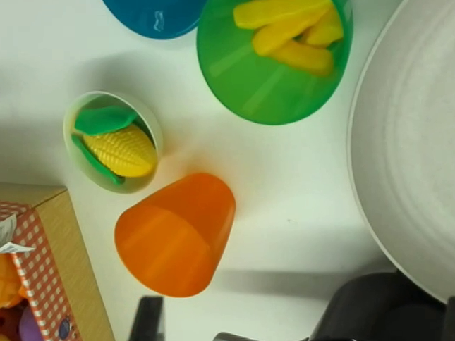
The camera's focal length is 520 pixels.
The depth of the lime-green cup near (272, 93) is 27.8 cm.
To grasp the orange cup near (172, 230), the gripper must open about 9.2 cm.
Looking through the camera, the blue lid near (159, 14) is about 33.4 cm away.
